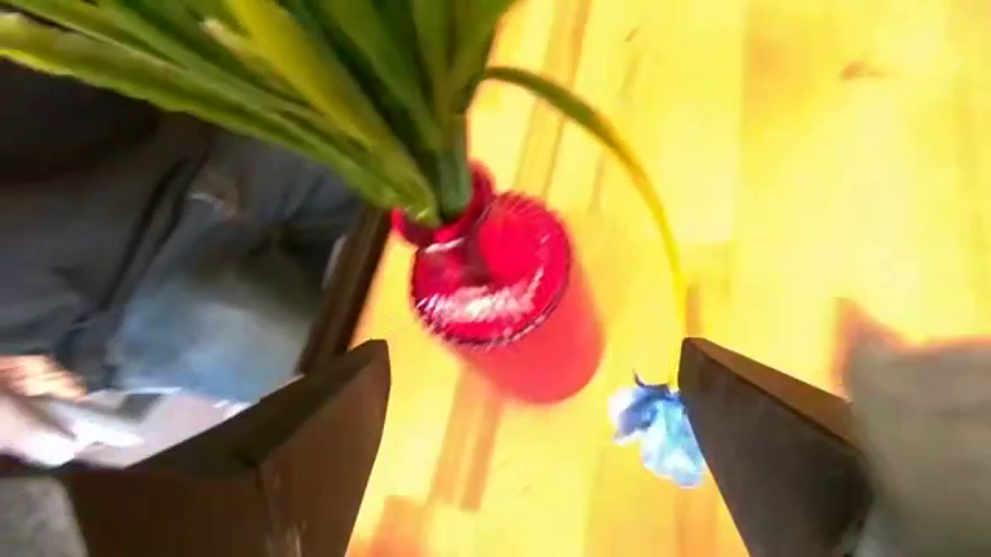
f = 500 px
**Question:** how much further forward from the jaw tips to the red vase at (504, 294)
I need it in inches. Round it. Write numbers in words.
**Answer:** Two inches

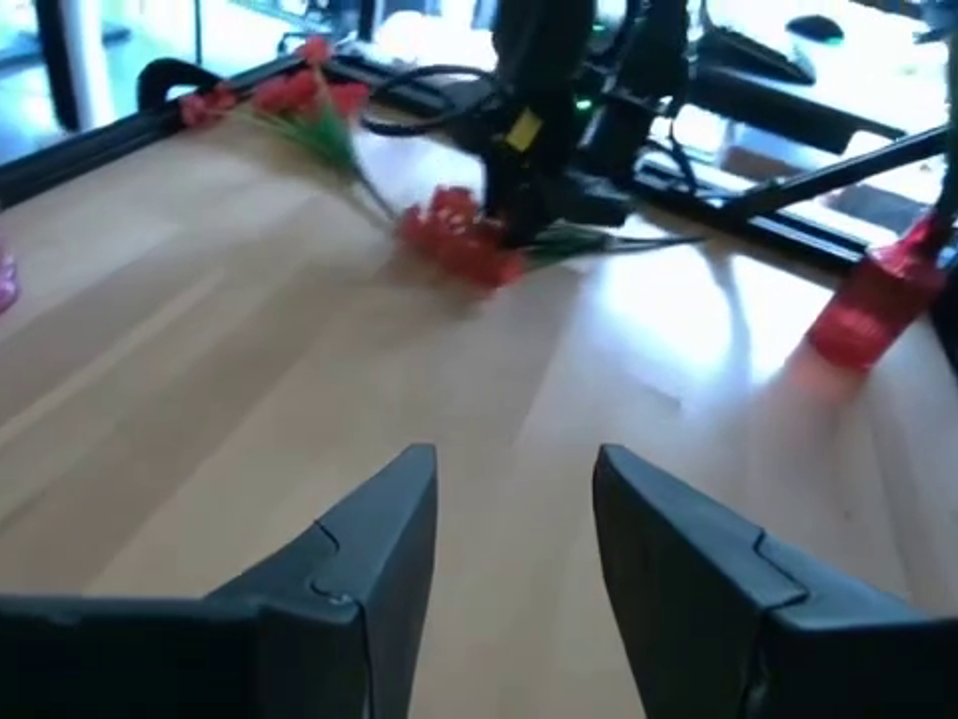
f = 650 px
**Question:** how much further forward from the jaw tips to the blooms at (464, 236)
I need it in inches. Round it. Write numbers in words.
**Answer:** Sixteen inches

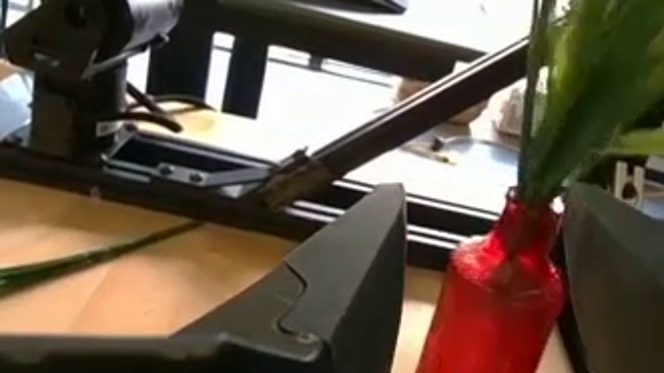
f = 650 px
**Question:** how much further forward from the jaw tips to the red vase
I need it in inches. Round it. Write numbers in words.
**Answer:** Six inches

